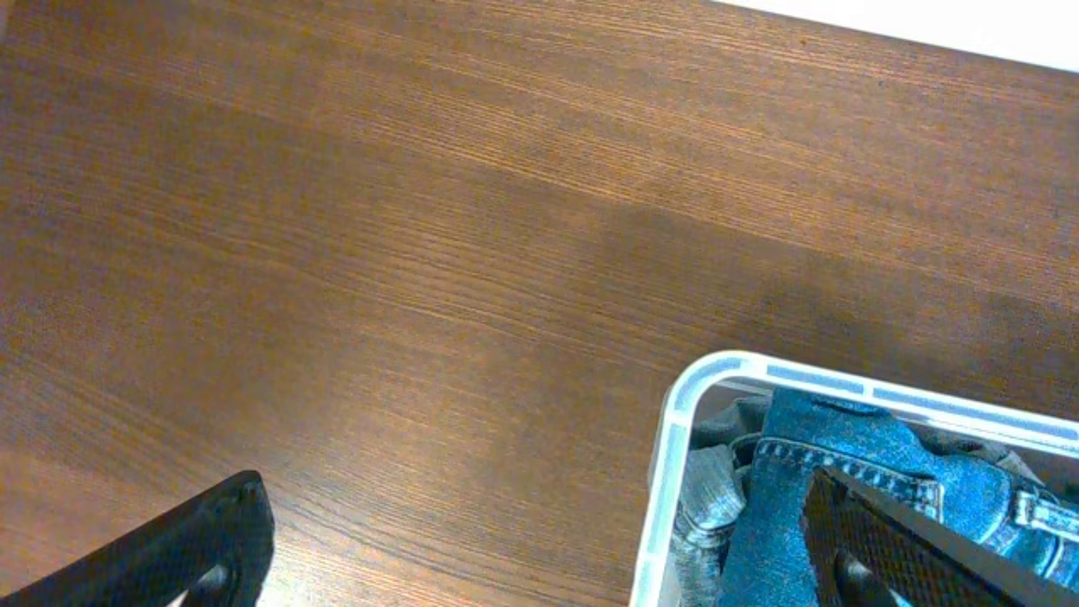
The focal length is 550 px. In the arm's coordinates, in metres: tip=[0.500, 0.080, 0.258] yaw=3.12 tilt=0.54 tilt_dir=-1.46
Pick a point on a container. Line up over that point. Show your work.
Container: at (739, 371)
Spot straight below the gripper: (569, 389)
Gap right in the picture ≈ 0.071 m
Gap up in the picture ≈ 0.019 m
Picture right, in the arm's axes = (cos(yaw), sin(yaw)) = (cos(3.12), sin(3.12)) = (-1.000, 0.022)
Picture up, in the arm's axes = (-sin(yaw), cos(yaw)) = (-0.022, -1.000)
Move = gap right * picture right + gap up * picture up = 0.071 * (-1.000, 0.022) + 0.019 * (-0.022, -1.000) = (-0.071, -0.017) m
Target = tip + move = (0.500, 0.080) + (-0.071, -0.017) = (0.429, 0.063) m
Length of the move = sqrt((-0.071)^2 + (-0.017)^2) = 0.073 m
Already lined up (within 0.02 m)? 0.073 >= 0.02, so no
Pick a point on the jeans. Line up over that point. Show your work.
Jeans: at (961, 479)
Spot straight below the gripper: (569, 389)
Gap right in the picture ≈ 0.166 m
Gap up in the picture ≈ -0.025 m
Picture right, in the arm's axes = (cos(yaw), sin(yaw)) = (cos(3.12), sin(3.12)) = (-1.000, 0.022)
Picture up, in the arm's axes = (-sin(yaw), cos(yaw)) = (-0.022, -1.000)
Move = gap right * picture right + gap up * picture up = 0.166 * (-1.000, 0.022) + (-0.025) * (-0.022, -1.000) = (-0.165, 0.029) m
Target = tip + move = (0.500, 0.080) + (-0.165, 0.029) = (0.335, 0.109) m
Length of the move = sqrt((-0.165)^2 + 0.029^2) = 0.168 m
Already lined up (within 0.02 m)? 0.168 >= 0.02, so no
